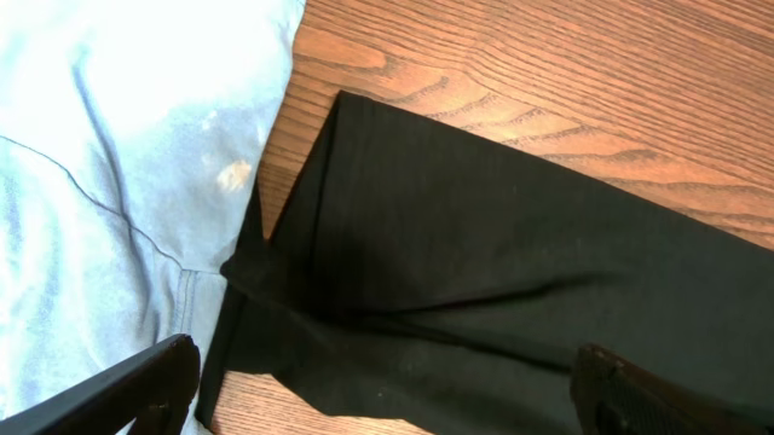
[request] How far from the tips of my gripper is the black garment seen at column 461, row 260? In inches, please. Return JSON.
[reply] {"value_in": 6.6}
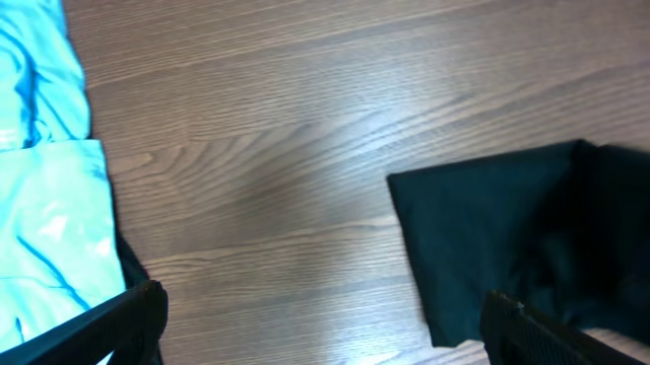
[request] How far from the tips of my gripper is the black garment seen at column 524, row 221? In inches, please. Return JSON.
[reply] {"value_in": 14.4}
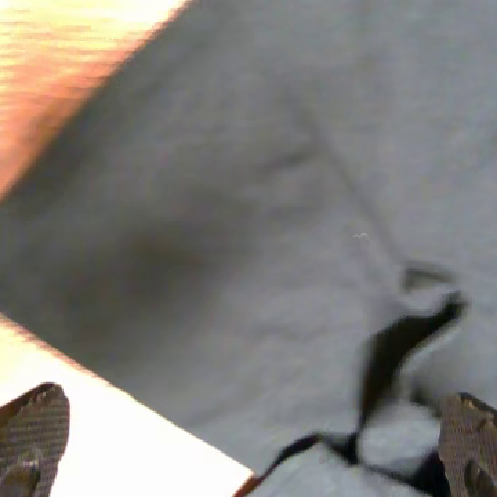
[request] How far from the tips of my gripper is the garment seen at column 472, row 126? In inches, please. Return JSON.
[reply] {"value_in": 7.2}
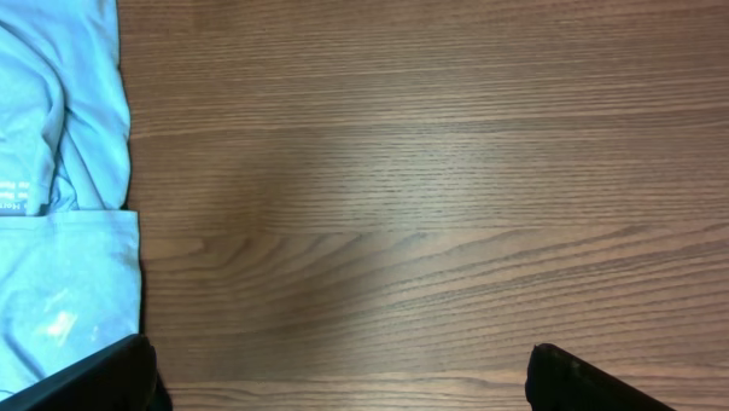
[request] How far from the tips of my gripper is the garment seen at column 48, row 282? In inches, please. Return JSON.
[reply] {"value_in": 12.1}
